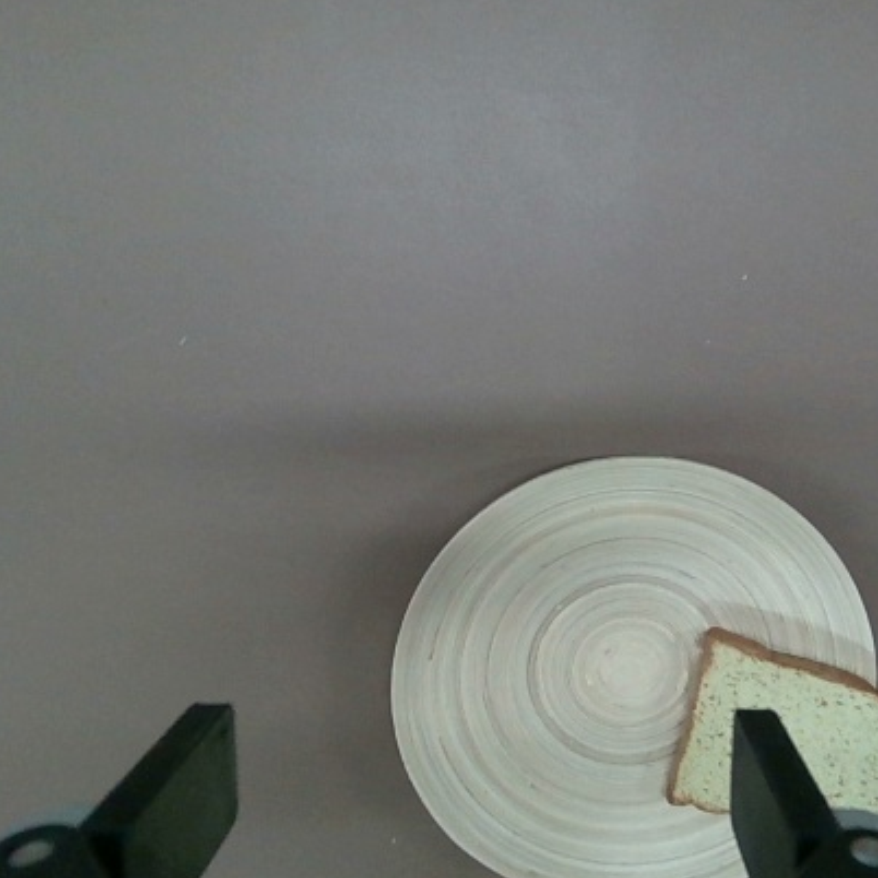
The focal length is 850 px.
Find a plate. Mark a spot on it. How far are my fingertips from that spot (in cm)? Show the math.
Where the fingertips would meet: pixel (488, 724), depth ≈ 16.4 cm
Plate: pixel (547, 651), depth ≈ 54.2 cm
Ahead = object depth - fingertip depth = 54.2 - 16.4 = 37.8 cm
Right of the fingertips ≈ 1.4 cm
Down from the fingertips ≈ 9.6 cm
Straight-line distance = √(ahead² + right² + down²) = √(37.8² + 1.4² + 9.6²) = 39.0 cm
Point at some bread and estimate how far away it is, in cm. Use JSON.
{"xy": [857, 734], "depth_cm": 50.8}
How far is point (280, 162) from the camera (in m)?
0.50
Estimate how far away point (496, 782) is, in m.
0.55
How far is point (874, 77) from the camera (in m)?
0.50
